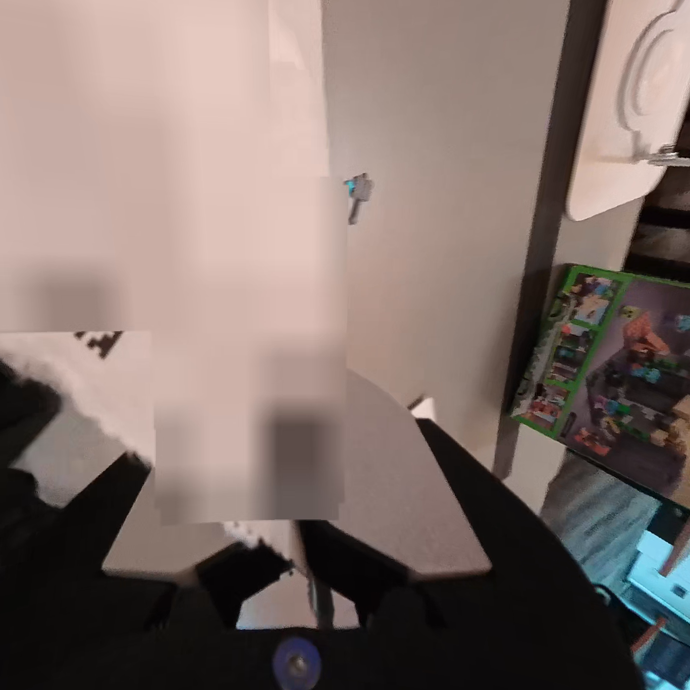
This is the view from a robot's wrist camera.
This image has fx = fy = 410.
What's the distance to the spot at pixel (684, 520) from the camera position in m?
1.710 m

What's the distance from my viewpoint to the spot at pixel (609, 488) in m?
3.616 m

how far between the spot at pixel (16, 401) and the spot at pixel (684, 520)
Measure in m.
2.228 m

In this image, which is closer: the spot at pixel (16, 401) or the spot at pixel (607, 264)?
the spot at pixel (16, 401)

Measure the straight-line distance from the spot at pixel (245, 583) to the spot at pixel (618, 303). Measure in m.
0.485 m

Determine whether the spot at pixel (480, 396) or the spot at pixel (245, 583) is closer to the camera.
the spot at pixel (245, 583)

